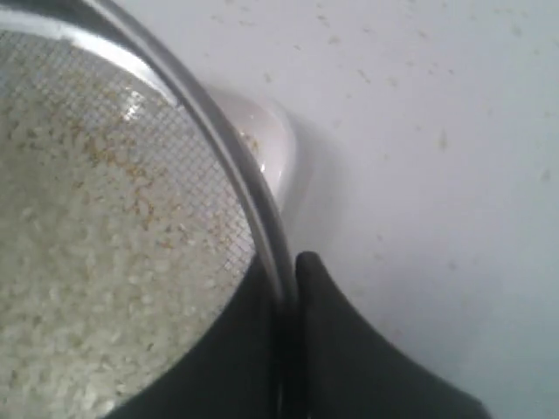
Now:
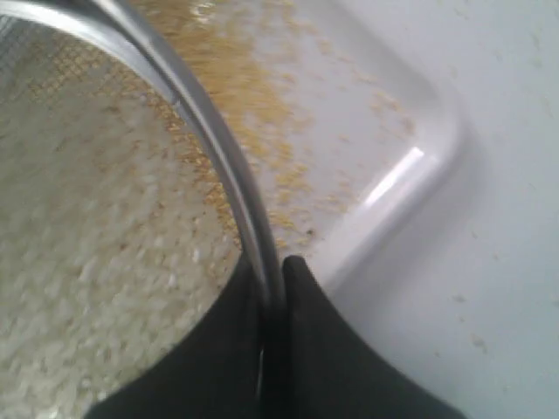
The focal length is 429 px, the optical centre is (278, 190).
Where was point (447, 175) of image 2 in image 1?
[308, 176]
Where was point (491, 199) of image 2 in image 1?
[353, 188]
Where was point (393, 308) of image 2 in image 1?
hidden
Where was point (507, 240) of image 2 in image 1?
[377, 224]
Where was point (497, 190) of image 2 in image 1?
[357, 179]
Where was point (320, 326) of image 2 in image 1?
on the gripper
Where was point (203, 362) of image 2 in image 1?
on the gripper
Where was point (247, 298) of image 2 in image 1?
on the gripper
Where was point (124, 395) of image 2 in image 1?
on the gripper
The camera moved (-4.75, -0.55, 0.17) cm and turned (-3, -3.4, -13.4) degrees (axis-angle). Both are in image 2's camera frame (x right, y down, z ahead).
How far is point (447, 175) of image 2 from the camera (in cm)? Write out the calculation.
Match in image 1: (308, 176)
Lens distortion: small
Without the rotation = (308, 176) rotated by (3, 3.4, 13.4) degrees = (339, 164)
Shift in x = 339 - 447 = -108 px
Pixels from centre = 339 - 278 = 61 px
Depth = (focal length × move right - pixels from centre × move ahead) / shift = (429 × (-4.75) - 61 × 0.17) / (-108) = (-2037.75 - 10.37) / (-108) = -2048.12 / (-108) = 19.0 cm
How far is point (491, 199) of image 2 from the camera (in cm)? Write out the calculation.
Match in image 1: (353, 188)
Lens distortion: small
Without the rotation = (353, 188) rotated by (3, 3.4, 13.4) degrees = (380, 186)
Shift in x = 380 - 491 = -111 px
Pixels from centre = 380 - 278 = 102 px
Depth = (focal length × move right - pixels from centre × move ahead) / shift = (429 × (-4.75) - 102 × 0.17) / (-111) = (-2037.75 - 17.34) / (-111) = -2055.09 / (-111) = 18.5 cm
